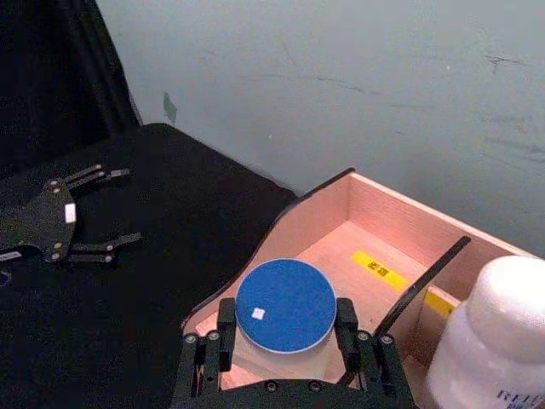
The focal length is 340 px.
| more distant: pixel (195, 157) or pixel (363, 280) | pixel (195, 157) |
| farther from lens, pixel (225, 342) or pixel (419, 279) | pixel (419, 279) |
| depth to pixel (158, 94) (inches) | 29.0 |
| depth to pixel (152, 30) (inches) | 24.2 |
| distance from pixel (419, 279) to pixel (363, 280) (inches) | 2.7 |
